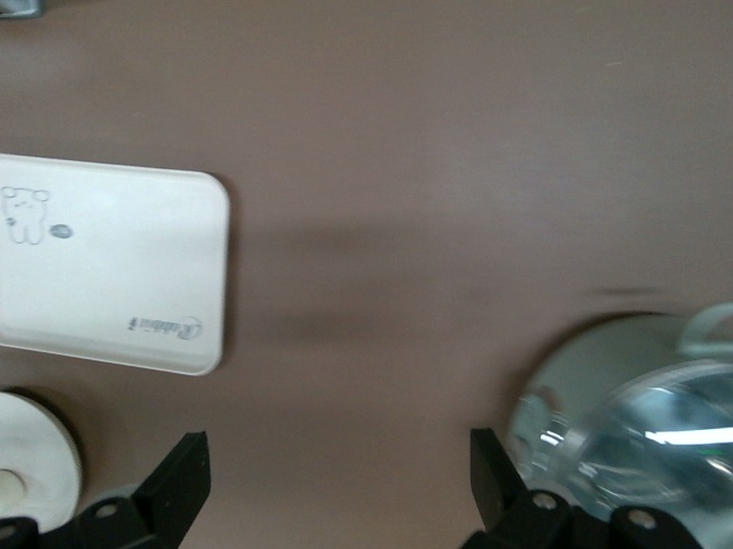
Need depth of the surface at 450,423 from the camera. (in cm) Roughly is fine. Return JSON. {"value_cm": 47}
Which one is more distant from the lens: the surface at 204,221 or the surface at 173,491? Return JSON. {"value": "surface at 204,221"}
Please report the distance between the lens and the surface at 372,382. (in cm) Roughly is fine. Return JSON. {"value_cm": 47}
